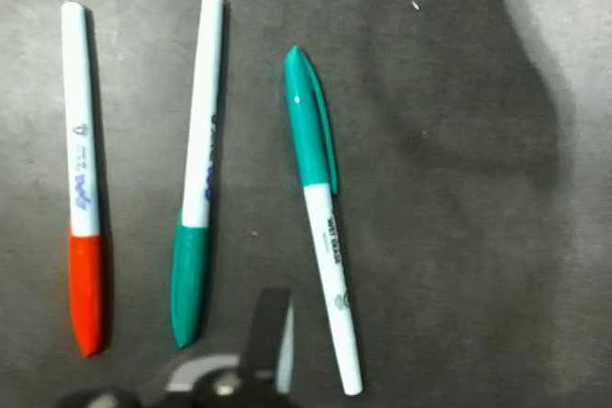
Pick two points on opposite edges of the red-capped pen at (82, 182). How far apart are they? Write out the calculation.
True size ≈ 14.3 cm
Opposite edges: (76, 3), (88, 356)
Size in the image = √((88 - 76)² + (356 - 3)²) = 353 px
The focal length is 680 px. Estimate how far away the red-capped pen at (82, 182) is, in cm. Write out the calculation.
Distance = focal length · true size / size in the image = 680 · 14.3 / 353 = 27.5 cm
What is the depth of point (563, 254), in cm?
28.4
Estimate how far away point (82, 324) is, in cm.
28.5
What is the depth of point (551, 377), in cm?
29.3
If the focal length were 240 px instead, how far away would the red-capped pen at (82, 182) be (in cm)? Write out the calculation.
Distance = focal length · true size / size in the image = 240 · 14.3 / 353 = 9.7 cm
